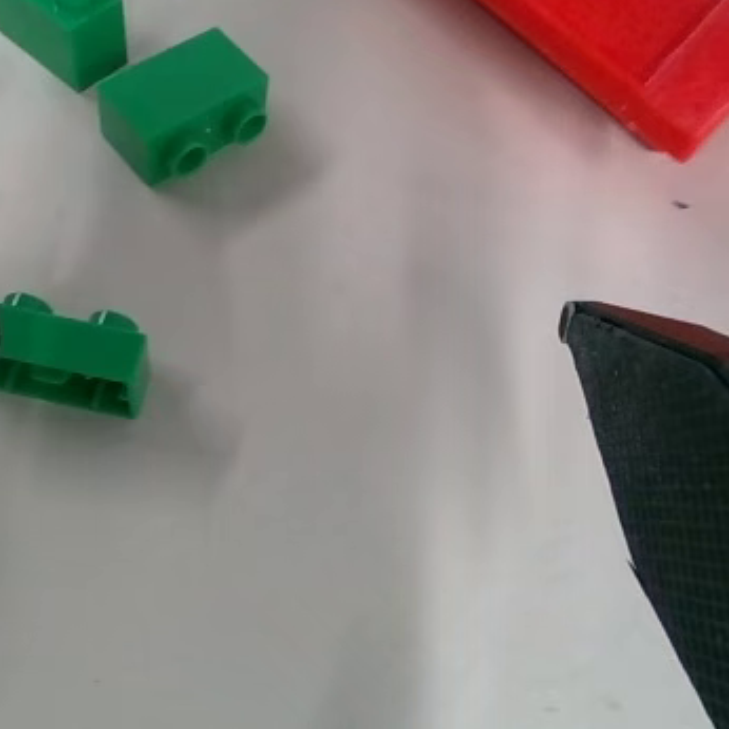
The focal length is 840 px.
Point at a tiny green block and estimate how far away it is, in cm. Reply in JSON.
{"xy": [66, 359], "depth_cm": 14.9}
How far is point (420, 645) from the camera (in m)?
0.13
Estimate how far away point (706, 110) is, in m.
0.17
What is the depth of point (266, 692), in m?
0.13
